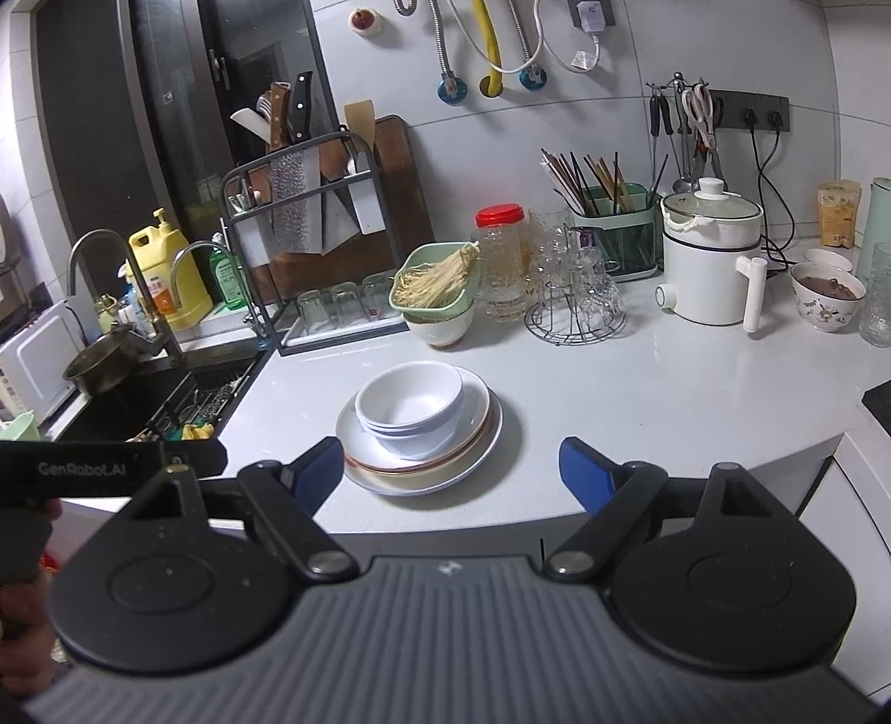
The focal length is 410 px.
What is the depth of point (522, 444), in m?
0.453
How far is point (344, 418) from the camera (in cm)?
48.5
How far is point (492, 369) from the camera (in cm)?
58.9
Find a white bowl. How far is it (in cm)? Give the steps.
Position in the image: (440, 335)
Edges: (412, 332), (470, 325)
Span in pixels = sqrt((470 - 412)^2 + (332 - 325)^2) = 58 px
True span ≈ 8.9 cm
Distance = focal length * true span / span in pixels = 410 * 8.9 / 58 = 62.9 cm
